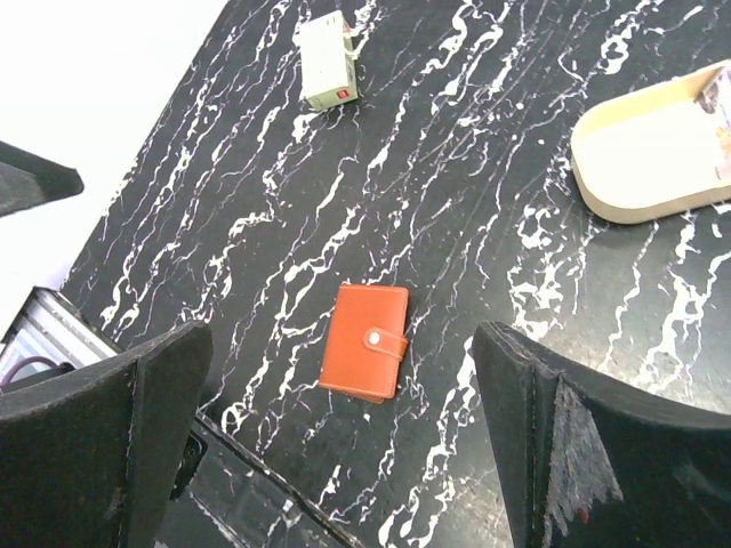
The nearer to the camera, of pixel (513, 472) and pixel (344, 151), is pixel (513, 472).
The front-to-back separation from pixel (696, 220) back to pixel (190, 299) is 7.2 inches.
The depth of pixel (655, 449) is 2.3 inches.
